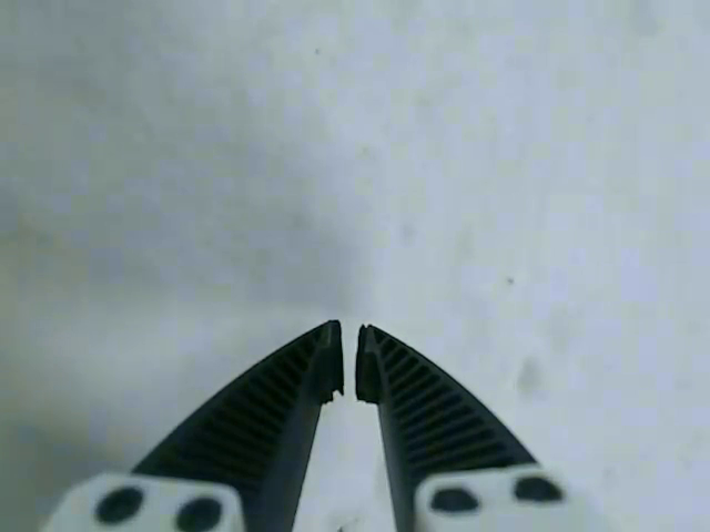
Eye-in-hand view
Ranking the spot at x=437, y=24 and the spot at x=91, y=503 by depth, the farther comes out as the spot at x=437, y=24.
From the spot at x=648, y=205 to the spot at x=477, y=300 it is 4.9cm.
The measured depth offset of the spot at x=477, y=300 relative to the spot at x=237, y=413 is 4.0cm.
